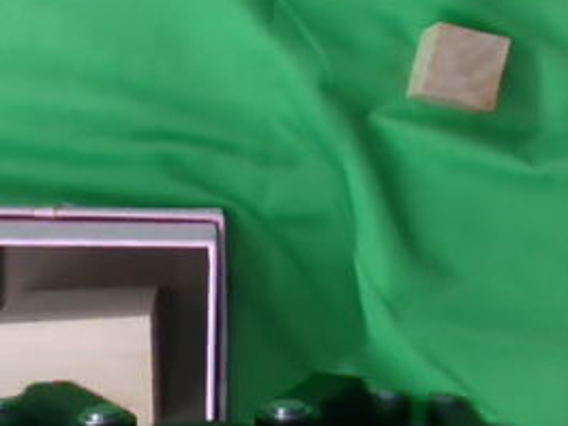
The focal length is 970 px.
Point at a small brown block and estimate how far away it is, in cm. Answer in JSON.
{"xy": [459, 58], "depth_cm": 39.9}
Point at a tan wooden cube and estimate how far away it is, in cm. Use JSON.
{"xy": [65, 335], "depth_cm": 35.9}
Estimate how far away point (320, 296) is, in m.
0.424
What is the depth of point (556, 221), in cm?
42.4
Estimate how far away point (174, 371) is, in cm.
42.1
